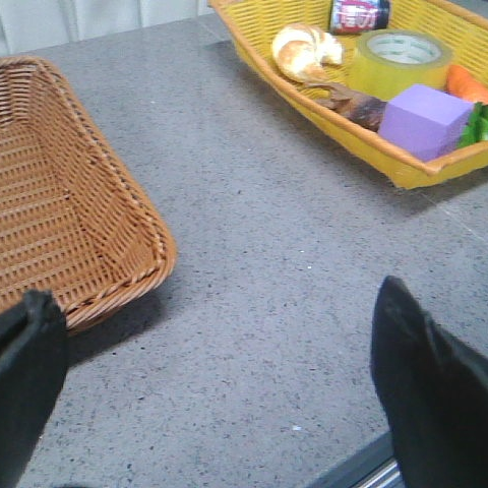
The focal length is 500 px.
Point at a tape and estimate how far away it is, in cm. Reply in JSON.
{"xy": [381, 53], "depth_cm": 61.6}
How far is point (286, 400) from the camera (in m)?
0.330
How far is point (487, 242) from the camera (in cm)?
43.8
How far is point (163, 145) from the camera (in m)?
0.532
